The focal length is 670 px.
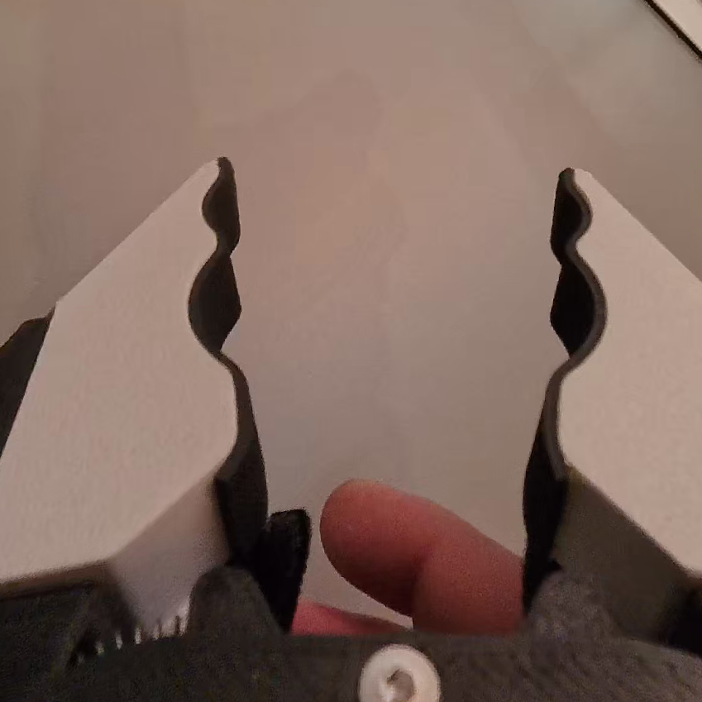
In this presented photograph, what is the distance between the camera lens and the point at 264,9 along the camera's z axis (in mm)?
268

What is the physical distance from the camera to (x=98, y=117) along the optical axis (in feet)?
0.730

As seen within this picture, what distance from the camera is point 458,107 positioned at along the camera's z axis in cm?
27.8

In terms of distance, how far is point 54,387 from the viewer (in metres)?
0.084
